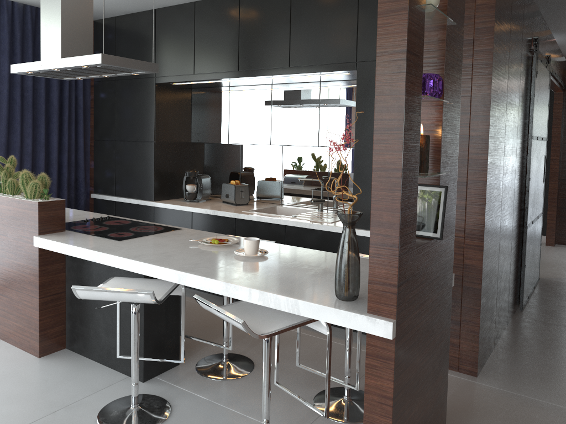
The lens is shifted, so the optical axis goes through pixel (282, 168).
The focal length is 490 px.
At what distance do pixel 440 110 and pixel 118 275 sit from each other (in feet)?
6.48

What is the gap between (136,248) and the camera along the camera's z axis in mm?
2660

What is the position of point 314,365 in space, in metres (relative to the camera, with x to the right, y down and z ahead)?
(0.19, 1.20, 2.98)

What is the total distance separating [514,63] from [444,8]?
166 cm

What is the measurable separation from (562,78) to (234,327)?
215 inches

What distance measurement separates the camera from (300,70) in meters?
3.65

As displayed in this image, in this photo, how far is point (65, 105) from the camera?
4848mm

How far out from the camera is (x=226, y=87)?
15.3 feet

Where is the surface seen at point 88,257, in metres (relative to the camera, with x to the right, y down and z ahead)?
(-1.04, 0.48, 2.62)

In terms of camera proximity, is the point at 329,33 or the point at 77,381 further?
the point at 329,33

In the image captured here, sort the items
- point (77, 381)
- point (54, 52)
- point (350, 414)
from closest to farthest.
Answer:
point (350, 414)
point (77, 381)
point (54, 52)

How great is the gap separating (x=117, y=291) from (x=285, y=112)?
253 cm

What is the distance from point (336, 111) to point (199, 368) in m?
2.21

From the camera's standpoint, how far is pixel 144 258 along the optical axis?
96.4 inches

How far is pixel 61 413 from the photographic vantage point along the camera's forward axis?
2.40 meters

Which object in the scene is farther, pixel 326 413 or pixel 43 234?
pixel 43 234

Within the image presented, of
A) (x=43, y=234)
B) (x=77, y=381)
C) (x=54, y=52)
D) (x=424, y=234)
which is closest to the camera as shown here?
(x=424, y=234)

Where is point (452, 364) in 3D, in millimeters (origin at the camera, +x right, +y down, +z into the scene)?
(1026, 1186, 2956)

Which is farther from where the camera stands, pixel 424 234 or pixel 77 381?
pixel 77 381

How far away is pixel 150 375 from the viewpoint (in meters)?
2.76

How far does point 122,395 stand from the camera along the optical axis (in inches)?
102

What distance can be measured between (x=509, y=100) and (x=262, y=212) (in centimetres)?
215

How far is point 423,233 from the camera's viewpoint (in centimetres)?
204
